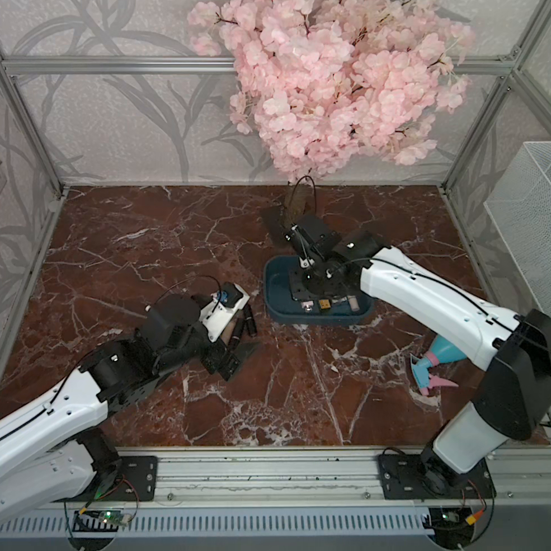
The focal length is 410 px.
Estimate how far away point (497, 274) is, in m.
1.070
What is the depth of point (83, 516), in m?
0.722
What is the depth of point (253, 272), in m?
1.044
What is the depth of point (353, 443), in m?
0.790
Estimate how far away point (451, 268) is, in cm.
105.3
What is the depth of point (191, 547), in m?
0.688
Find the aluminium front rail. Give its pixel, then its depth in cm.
(545, 476), 76.8 cm
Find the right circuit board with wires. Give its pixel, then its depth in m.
(450, 527), 0.717 m
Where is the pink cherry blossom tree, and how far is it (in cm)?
(334, 65), 61.0 cm
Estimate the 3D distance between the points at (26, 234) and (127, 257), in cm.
29.5
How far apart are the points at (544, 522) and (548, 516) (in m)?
0.013
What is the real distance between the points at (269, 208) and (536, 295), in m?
0.645
